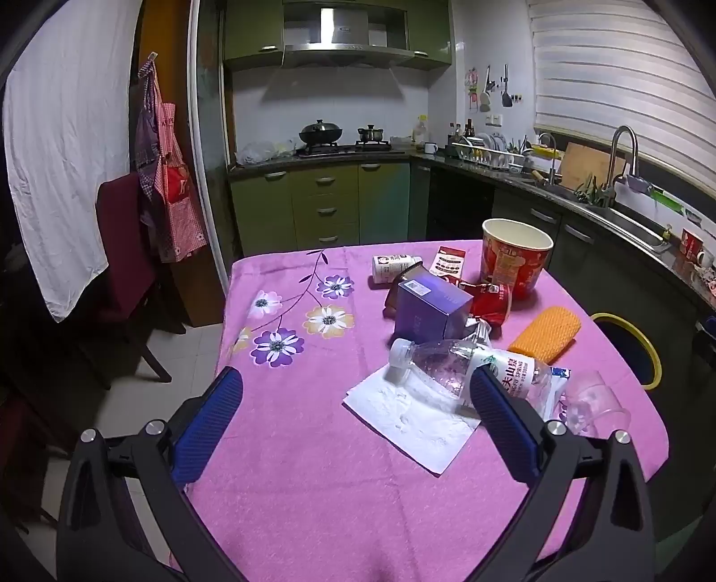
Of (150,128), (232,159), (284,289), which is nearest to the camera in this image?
(284,289)

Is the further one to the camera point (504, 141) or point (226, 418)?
point (504, 141)

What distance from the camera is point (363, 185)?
1834 millimetres

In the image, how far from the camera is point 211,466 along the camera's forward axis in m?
0.20

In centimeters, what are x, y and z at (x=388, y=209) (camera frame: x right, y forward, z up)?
(24.6, 198.1, 62.6)

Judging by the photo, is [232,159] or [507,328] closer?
[507,328]

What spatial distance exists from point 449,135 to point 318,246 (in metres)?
1.35

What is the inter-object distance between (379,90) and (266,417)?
2529 millimetres

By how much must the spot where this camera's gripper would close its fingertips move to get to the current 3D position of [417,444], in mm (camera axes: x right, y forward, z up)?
(60, 102, -111)

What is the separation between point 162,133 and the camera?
819 millimetres

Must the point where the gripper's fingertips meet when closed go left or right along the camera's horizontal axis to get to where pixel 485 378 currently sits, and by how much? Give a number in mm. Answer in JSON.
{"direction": "right", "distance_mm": 51}

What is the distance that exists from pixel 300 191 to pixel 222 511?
1815mm

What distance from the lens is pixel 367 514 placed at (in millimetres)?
177

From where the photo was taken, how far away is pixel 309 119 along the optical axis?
6.259 feet

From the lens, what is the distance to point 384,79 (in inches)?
73.26

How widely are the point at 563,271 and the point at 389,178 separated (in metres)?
1.38

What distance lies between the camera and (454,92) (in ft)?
5.58

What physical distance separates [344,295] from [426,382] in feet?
0.69

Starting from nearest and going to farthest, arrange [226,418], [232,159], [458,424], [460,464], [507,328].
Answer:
1. [226,418]
2. [460,464]
3. [458,424]
4. [507,328]
5. [232,159]

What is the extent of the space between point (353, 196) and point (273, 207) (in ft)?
1.83

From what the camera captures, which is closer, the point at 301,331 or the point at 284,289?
the point at 301,331

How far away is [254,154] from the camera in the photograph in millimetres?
1726

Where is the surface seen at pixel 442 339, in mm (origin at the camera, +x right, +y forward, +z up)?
(98, 297, -52)

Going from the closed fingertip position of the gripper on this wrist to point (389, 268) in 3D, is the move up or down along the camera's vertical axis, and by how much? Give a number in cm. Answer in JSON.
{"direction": "up", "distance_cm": 7.6}

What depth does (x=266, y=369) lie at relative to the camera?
0.32 metres

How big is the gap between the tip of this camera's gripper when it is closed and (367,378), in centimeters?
18.7

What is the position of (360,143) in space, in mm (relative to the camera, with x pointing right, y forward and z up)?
(42, 1968, 1198)
